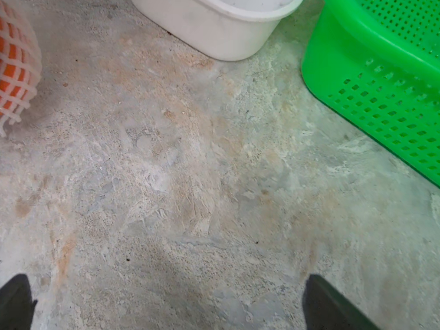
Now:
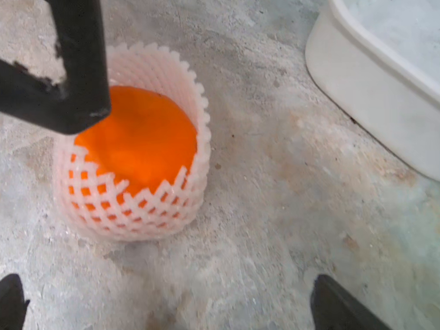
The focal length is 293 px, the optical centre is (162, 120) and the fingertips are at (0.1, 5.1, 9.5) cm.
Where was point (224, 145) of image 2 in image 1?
[69, 68]
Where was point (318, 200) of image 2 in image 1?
[145, 92]
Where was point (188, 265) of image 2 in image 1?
[46, 158]
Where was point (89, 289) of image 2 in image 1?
out of view
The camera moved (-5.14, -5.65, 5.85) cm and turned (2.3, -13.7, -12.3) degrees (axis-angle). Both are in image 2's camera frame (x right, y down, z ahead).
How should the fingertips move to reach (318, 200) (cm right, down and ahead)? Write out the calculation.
Same point in image 1: (145, 92)
Lens distortion: small
With the camera's turn undone = (145, 92) rotated by (-2.3, 13.7, 12.3) degrees = (220, 108)
Parallax in x = 220 − 318 = -98 px
Pixels from centre = 220 − 162 = 58 px
Depth = (focal length × move right − pixels from centre × move ahead) / parallax = (293 × (-5.14) − 58 × 5.85) / (-98) = (-1506.02 − 339.3) / (-98) = -1845.32 / (-98) = 18.8 cm
Right of the camera ≈ 10.0 cm
Down from the camera ≈ 4.8 cm
From the fingertips = (right, down, depth) − fingertips = (10.0, 4.8, 18.8) − (0.1, 5.1, 9.5) = (9.9, -0.3, 9.3) cm
Between the fingers? no
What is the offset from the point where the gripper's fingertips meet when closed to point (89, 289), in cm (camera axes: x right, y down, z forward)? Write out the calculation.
Same point in image 1: out of view, so can't triangulate
Depth by eye ≈ 16.4 cm
Right of the camera ≈ -4.1 cm
Down from the camera ≈ 8.8 cm
From the fingertips = (right, down, depth) − fingertips = (-4.1, 8.8, 16.4) − (0.1, 5.1, 9.5) = (-4.2, 3.7, 6.9) cm
Between the fingers? no
